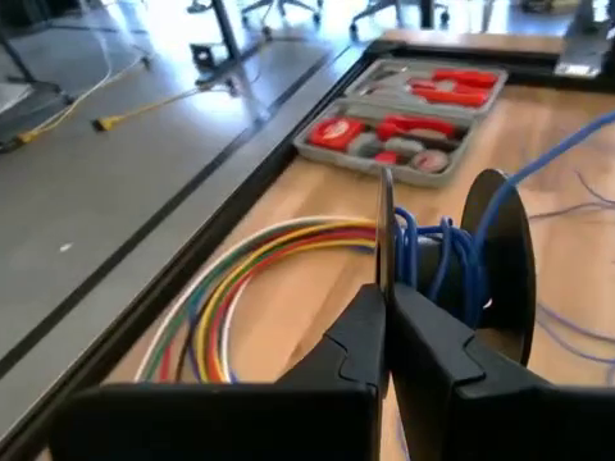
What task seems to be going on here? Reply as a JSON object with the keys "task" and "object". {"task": "handling a spool of cable", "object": "black spool with blue cable"}
Identify the one closer to the camera: the point at (x=109, y=204) or the black spool at (x=487, y=261). the black spool at (x=487, y=261)
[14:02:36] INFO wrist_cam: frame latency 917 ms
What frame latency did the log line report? 917 ms
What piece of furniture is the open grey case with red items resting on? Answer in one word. Table
depth of the point at (x=290, y=315) approx. 38 centimetres
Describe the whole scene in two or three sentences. A black gripper is at a black spool wound with blue cable on a light wooden table. A bundle of colourful wires curves across the table, and an open grey case holding red and grey items sits further back. Beyond the table is a grey floor with yellow cords and the wheeled bases of some chairs.
